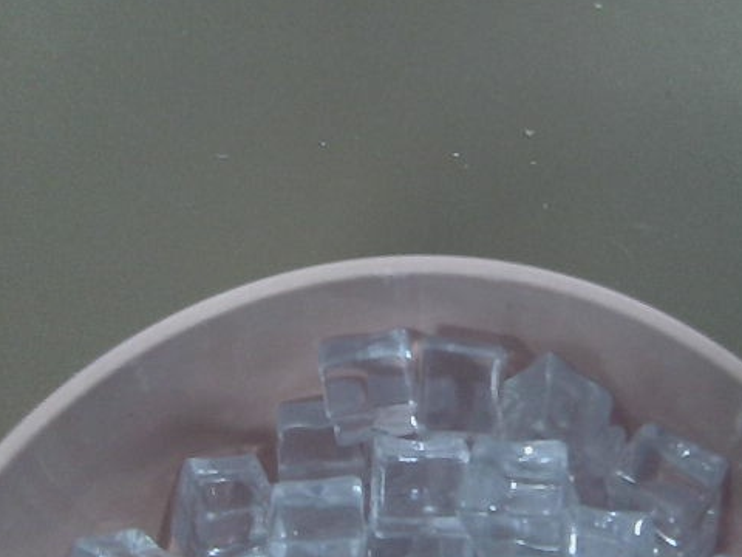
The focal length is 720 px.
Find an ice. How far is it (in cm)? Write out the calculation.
Pixel: (223, 492)
Endpoints: (221, 458), (221, 556)
Apparent size = 556 - 458 = 98 px
Real size: about 2.4 cm
Depth = focal length * real size / apparent size = 720 * 2.4 / 98 = 17.6 cm
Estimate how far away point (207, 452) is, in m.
0.193
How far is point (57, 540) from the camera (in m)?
0.170
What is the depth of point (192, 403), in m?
0.182
